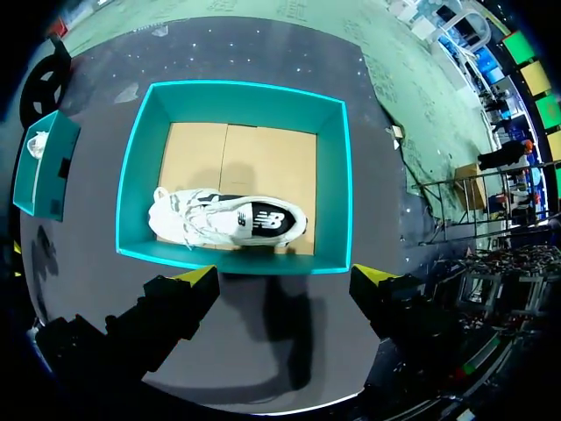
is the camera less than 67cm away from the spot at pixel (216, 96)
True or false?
true
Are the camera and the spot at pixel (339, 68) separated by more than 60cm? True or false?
true
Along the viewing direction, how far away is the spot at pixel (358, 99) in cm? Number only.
144.7
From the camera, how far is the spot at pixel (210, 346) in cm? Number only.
31.9
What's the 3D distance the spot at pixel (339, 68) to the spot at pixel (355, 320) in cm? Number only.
200.5
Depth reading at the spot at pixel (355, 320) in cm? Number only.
40.7
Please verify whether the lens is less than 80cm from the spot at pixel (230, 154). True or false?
true
